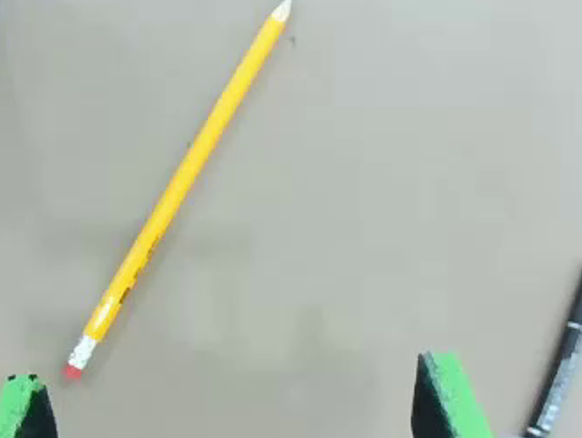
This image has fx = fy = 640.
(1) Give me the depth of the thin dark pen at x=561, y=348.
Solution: Close to 278 mm.
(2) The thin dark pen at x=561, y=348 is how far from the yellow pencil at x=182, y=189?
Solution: Just about 186 mm.
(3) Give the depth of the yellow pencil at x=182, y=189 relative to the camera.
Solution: That's 244 mm.
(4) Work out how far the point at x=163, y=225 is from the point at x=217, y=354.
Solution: My estimate is 54 mm.
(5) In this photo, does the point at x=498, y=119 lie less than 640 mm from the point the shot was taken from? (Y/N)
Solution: Y
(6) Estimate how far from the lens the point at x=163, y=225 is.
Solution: About 241 mm from the camera.
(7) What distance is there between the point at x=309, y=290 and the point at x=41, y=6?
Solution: The distance is about 160 mm.
